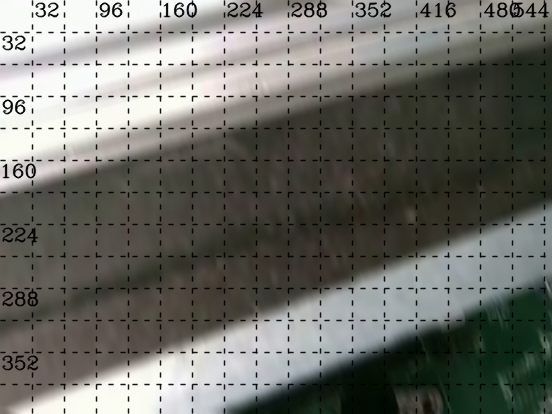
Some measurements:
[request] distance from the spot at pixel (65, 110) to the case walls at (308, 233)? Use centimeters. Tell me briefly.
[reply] My estimate is 19.5 cm.
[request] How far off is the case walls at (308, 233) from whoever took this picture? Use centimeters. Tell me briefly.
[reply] Somewhere near 3.9 cm.
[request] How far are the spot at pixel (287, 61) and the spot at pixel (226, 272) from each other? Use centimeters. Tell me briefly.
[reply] Roughly 19.4 cm in a straight line.
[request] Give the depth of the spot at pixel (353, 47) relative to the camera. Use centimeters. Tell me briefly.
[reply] Close to 22.4 cm.
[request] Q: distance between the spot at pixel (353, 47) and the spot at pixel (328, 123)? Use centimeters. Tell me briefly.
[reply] Somewhere around 19.7 cm.
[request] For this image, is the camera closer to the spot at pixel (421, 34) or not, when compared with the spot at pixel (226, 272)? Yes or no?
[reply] no
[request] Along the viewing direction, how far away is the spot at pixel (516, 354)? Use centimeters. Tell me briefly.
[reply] It's 19.0 cm away.
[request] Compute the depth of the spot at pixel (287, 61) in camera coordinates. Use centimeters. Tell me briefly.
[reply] It's roughly 22.1 cm from the lens.
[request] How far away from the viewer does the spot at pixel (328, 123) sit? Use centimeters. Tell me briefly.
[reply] 3.9 cm from the camera.
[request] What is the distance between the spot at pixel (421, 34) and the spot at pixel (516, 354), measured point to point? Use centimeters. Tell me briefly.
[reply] About 13.7 cm apart.
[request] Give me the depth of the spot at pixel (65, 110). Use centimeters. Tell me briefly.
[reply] That's 21.2 cm.
